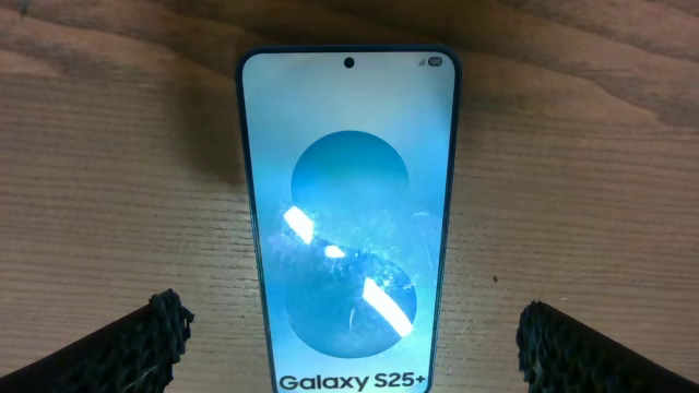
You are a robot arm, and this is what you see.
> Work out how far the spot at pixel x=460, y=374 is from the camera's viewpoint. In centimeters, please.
17.8 centimeters
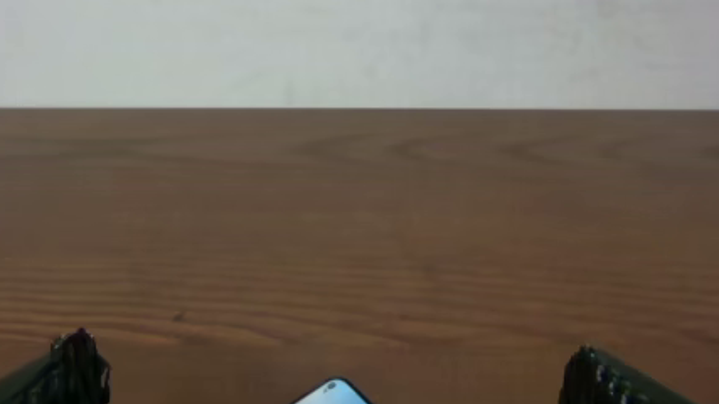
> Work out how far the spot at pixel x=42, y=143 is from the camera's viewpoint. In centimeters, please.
53.3 centimeters
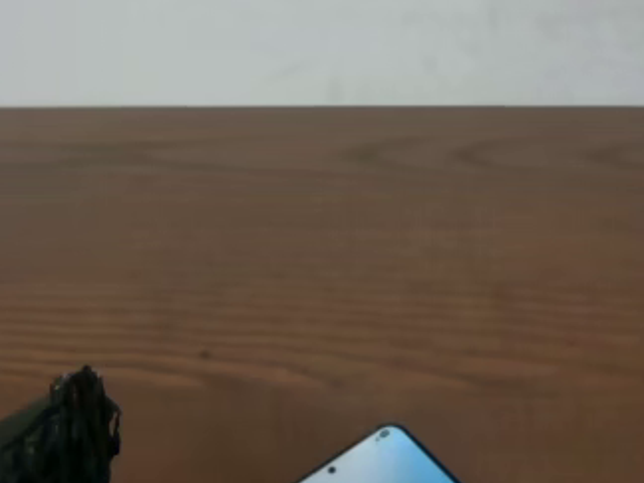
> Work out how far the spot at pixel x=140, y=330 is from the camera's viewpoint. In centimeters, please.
37.5 centimeters
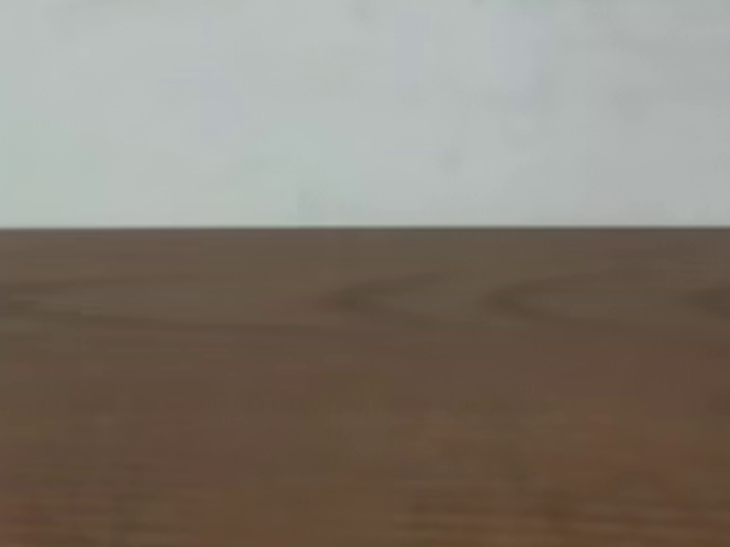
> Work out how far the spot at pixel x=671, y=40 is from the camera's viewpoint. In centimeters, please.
57.2 centimeters
